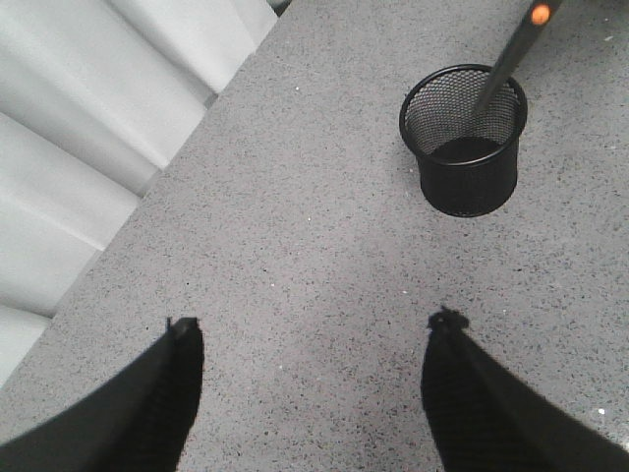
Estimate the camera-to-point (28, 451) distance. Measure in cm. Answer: 6.3
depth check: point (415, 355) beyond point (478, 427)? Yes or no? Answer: yes
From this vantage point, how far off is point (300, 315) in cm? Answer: 43.0
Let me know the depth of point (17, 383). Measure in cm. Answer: 49.1
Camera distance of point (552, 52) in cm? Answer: 46.7
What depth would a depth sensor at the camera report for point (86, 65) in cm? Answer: 42.4
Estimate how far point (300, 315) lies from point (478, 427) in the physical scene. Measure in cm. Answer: 35.3
